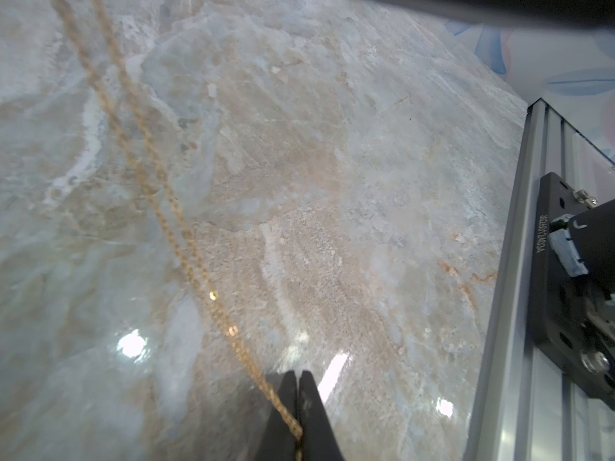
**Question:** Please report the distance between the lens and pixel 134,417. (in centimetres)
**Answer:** approx. 7.8 cm

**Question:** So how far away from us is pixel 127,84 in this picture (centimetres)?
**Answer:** approx. 12.8 cm

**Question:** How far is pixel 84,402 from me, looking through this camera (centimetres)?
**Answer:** approx. 7.4 cm

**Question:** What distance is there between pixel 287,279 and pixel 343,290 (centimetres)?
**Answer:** approx. 2.9 cm

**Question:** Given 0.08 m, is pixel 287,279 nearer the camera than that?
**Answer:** no

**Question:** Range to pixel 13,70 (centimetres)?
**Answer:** approx. 10.8 cm

